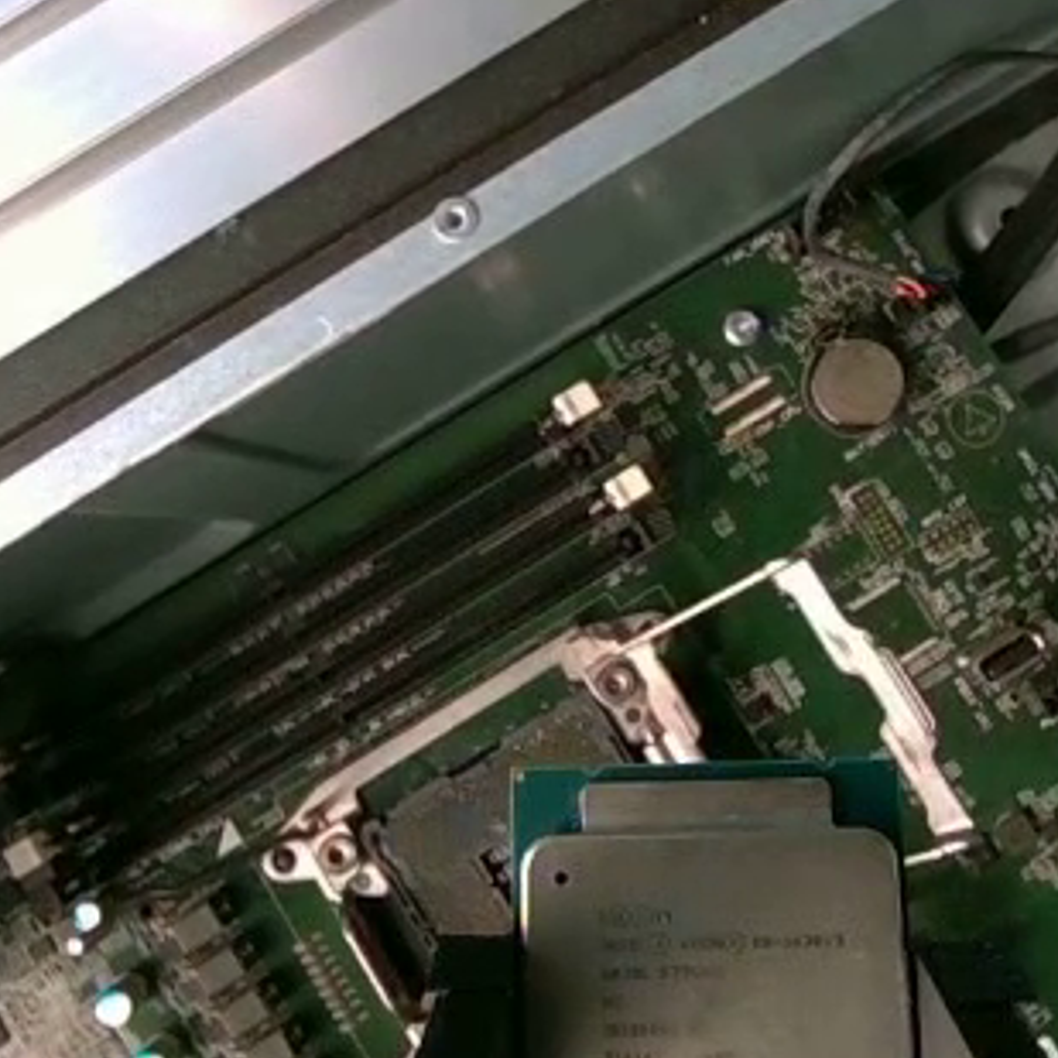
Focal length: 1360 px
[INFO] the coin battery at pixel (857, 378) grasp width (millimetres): 21
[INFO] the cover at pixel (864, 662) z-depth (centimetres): 29.3
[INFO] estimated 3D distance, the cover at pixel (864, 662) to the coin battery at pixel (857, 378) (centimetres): 6.2
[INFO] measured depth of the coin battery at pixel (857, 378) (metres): 0.295
